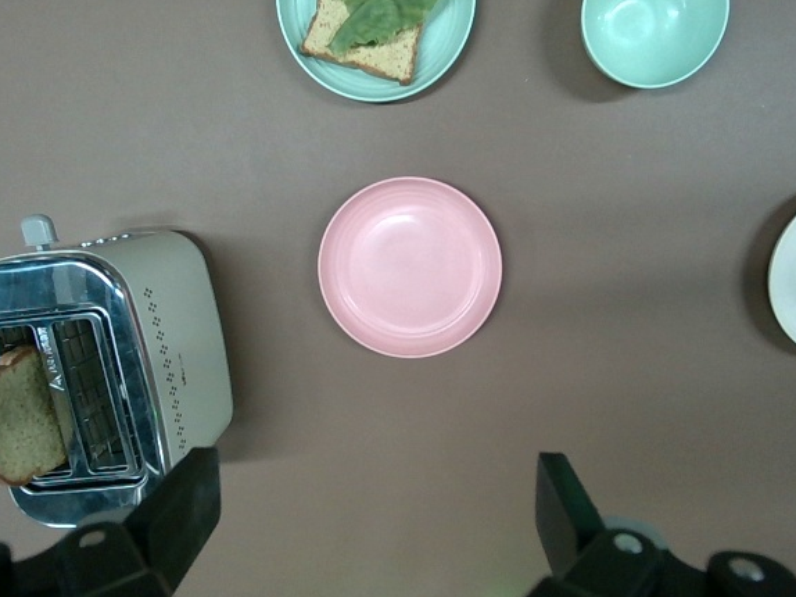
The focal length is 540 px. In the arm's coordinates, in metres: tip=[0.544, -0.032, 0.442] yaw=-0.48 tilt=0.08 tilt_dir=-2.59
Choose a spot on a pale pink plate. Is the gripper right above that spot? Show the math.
Pale pink plate: pixel (409, 268)
Spot straight below the gripper: (420, 272)
Gap right in the picture ≈ -0.012 m
Gap up in the picture ≈ 0.005 m
Picture right, in the arm's axes = (cos(yaw), sin(yaw)) = (cos(-0.48), sin(-0.48)) = (0.887, -0.462)
Picture up, in the arm's axes = (-sin(yaw), cos(yaw)) = (0.462, 0.887)
Move = gap right × picture right + gap up × picture up = -0.012 × (0.887, -0.462) + 0.005 × (0.462, 0.887) = (-0.008, 0.010) m
New position = tip + move = (0.544, -0.032) + (-0.008, 0.010) = (0.536, -0.022) m
Length of the move = √((-0.008)² + 0.010²) = 0.013 m
Lined up (within 0.02 m)? 0.013 < 0.02, so yes
